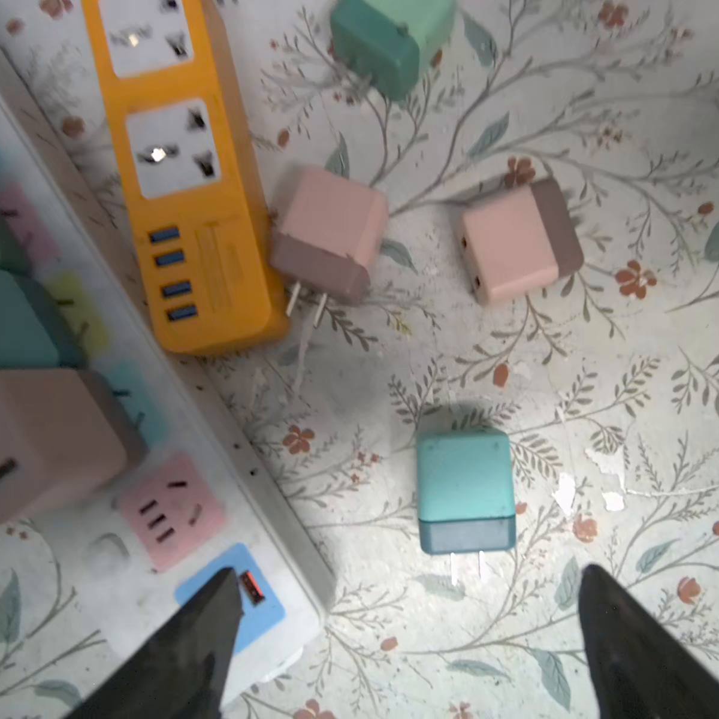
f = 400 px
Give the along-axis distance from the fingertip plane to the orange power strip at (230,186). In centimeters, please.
11.7
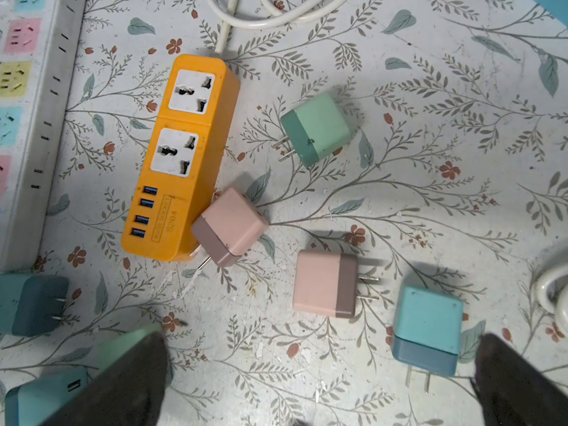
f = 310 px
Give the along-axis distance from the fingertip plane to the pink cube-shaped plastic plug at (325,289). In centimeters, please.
10.1
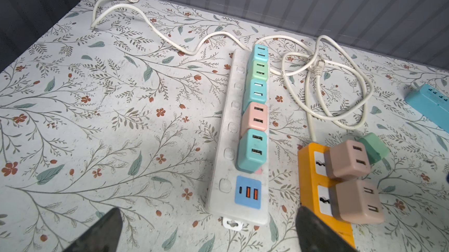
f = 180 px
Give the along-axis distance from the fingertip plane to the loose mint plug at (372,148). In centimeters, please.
17.7
